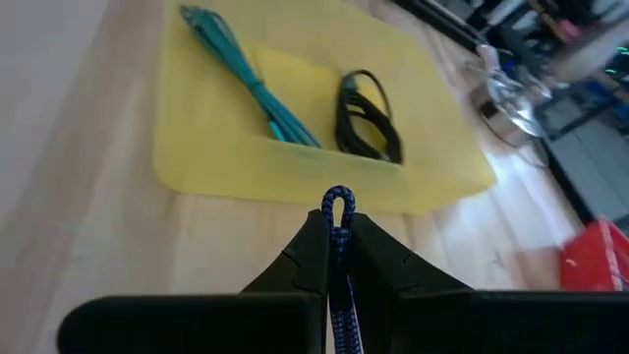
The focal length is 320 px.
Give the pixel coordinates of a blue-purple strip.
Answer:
[338, 208]

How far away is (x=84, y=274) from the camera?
14.1 cm

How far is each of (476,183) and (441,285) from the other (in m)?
0.208

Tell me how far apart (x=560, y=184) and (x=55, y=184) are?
0.670 meters

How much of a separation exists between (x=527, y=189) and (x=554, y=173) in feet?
0.477

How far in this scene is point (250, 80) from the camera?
0.246 m

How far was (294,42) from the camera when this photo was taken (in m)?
0.316

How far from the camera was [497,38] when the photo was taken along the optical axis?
10.328 feet

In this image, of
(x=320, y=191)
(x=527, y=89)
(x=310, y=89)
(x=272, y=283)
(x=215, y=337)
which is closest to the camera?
(x=215, y=337)

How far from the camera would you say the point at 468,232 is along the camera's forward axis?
0.321 m

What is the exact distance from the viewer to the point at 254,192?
0.663ft

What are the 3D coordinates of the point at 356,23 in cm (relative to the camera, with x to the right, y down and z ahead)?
(4.3, -14.9, 31.2)

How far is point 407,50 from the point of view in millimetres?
340

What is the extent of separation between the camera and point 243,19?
0.285 m

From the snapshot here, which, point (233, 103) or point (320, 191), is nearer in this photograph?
point (320, 191)

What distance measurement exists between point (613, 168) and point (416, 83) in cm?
347.9

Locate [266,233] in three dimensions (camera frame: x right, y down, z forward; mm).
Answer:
(-29, 36, 201)

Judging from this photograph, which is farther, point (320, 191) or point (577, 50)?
point (577, 50)
